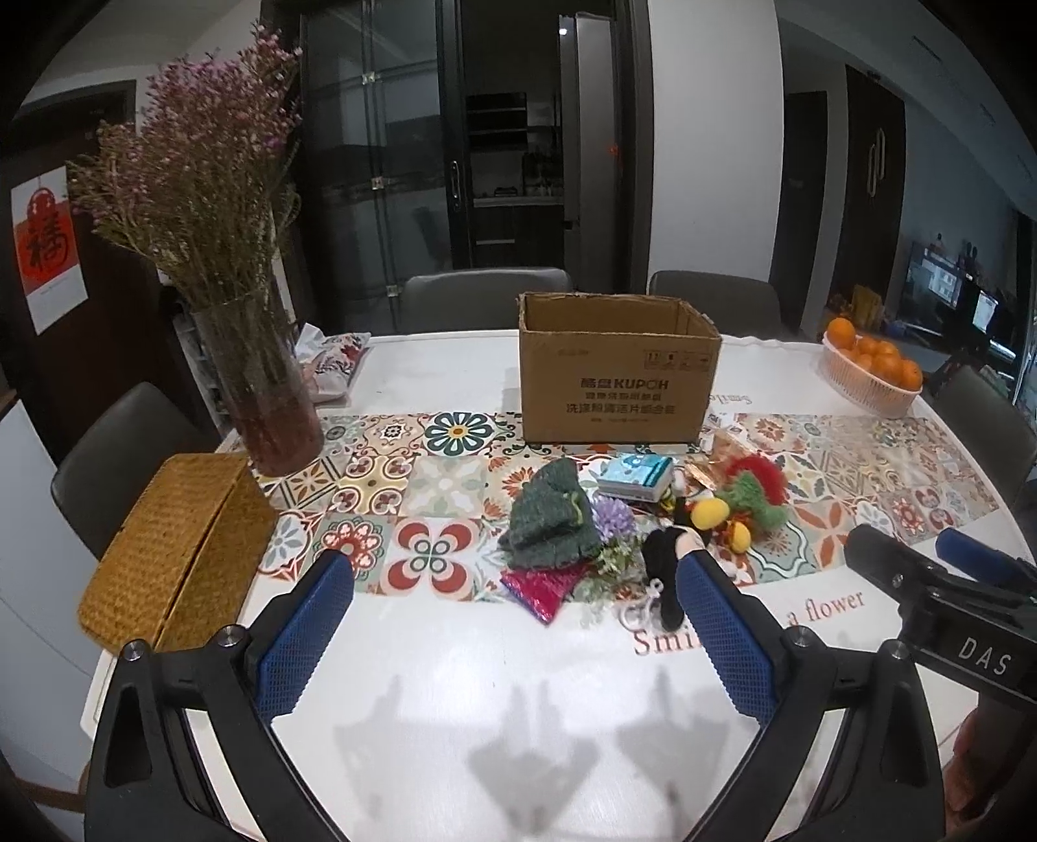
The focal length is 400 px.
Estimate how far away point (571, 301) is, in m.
0.522
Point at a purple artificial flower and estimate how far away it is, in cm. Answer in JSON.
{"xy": [614, 519], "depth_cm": 33.8}
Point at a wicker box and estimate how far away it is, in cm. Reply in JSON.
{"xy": [192, 592], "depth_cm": 24.7}
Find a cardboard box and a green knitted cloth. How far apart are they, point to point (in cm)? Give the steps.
Cardboard box: at (617, 370), depth ≈ 42.7 cm
Green knitted cloth: at (552, 530), depth ≈ 33.3 cm
Offset across the image ≈ 17.5 cm
Depth offset = 42.7 - 33.3 = 9.4 cm
Distance = √(offset across the image² + depth offset²) = √(17.5² + 9.4²) = 19.9 cm
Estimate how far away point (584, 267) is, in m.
1.692
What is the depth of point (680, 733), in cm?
22.6
